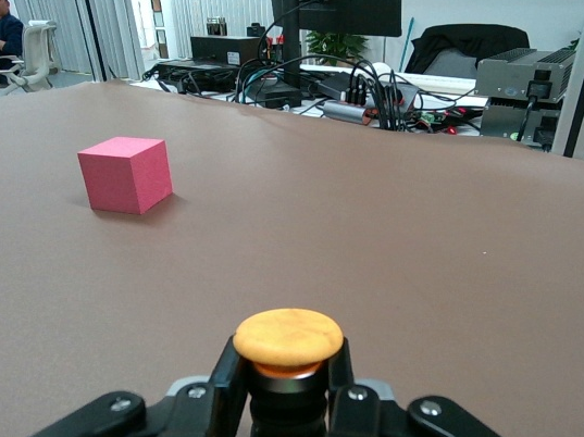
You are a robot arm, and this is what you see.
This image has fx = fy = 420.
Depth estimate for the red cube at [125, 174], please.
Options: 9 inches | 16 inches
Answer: 16 inches
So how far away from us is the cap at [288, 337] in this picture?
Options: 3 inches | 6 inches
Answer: 6 inches
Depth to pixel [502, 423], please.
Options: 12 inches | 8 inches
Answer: 8 inches
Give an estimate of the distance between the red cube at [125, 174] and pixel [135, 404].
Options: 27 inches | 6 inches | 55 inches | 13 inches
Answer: 13 inches
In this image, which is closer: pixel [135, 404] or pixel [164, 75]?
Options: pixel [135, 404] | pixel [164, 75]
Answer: pixel [135, 404]
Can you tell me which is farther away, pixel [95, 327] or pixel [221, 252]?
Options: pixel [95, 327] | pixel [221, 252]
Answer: pixel [221, 252]
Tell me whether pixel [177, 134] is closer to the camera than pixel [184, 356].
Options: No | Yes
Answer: No
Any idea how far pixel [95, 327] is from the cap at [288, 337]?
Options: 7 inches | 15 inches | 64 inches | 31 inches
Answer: 7 inches
